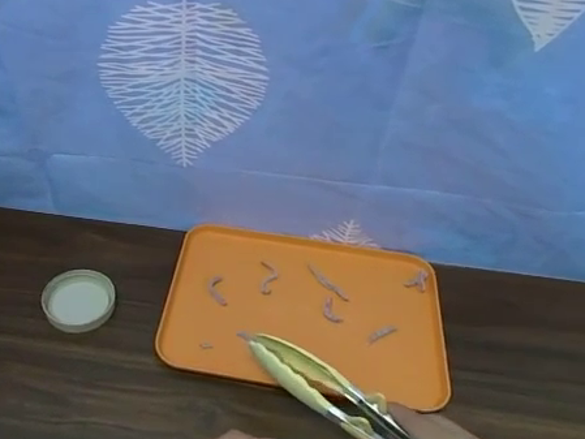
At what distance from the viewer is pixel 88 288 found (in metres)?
0.68

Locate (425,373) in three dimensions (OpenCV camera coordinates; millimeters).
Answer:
(132, 173, 688)

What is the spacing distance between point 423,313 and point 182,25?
17.40 inches

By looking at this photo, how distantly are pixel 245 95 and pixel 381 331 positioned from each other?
0.32 meters

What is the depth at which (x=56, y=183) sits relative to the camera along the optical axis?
72.4 cm

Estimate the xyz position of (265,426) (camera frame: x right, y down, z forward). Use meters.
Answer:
(-0.029, 0.219, 0.624)

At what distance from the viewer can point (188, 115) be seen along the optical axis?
62.5cm

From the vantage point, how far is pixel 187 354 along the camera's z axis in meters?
0.66

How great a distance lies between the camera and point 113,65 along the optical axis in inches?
22.32

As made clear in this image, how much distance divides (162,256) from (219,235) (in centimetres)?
7.6

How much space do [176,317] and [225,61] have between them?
314 mm

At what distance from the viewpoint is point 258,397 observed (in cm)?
65.0

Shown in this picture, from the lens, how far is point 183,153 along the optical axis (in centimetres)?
66.9

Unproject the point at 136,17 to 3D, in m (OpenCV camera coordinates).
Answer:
(-0.138, -0.199, 0.523)

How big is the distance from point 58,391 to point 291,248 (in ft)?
1.06

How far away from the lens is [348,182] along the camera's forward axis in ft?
2.33

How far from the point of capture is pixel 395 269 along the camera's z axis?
78.4cm
